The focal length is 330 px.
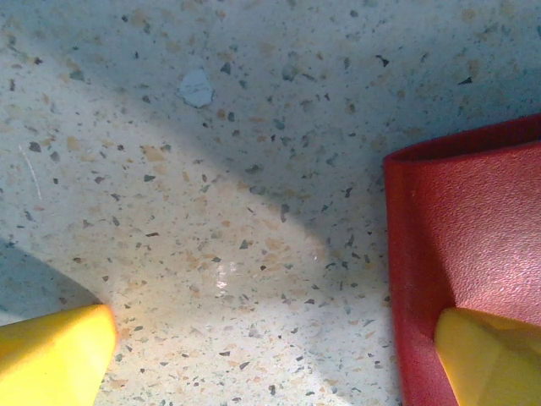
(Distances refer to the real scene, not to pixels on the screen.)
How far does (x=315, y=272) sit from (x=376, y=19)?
0.212 ft

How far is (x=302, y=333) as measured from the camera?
0.100m

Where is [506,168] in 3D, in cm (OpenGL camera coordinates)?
(5.7, 0.8, -7.9)

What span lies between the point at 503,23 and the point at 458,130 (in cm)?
2.5

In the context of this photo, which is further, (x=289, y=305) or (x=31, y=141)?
(x=289, y=305)

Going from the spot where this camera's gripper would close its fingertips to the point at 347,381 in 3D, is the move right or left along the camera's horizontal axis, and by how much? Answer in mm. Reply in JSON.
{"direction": "right", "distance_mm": 24}

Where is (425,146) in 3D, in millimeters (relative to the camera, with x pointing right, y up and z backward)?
(38, 14, -81)

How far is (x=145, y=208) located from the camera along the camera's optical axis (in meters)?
0.083

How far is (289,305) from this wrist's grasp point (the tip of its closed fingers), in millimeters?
7

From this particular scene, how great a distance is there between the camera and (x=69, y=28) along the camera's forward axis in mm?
68

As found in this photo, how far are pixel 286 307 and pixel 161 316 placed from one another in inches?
1.41

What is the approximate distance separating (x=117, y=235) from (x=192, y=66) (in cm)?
4.6

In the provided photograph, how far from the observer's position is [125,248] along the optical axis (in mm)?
86

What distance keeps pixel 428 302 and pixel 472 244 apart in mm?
20

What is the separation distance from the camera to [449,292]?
0.298 ft

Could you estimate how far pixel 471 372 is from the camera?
0.259 feet

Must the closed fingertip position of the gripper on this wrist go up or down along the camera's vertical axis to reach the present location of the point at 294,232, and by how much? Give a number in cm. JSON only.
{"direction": "up", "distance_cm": 2.6}

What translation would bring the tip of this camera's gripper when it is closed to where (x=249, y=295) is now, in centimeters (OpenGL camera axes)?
(-0.7, 0.8, -0.1)

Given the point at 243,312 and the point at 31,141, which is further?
the point at 243,312

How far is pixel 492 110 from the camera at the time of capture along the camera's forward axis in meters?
0.081

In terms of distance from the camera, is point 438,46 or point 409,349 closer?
point 438,46

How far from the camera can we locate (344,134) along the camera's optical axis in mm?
80

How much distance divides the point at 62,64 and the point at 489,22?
9.5 centimetres

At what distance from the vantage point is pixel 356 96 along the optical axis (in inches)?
3.05

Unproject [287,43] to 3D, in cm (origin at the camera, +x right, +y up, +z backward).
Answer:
(0.4, 3.5, -7.3)
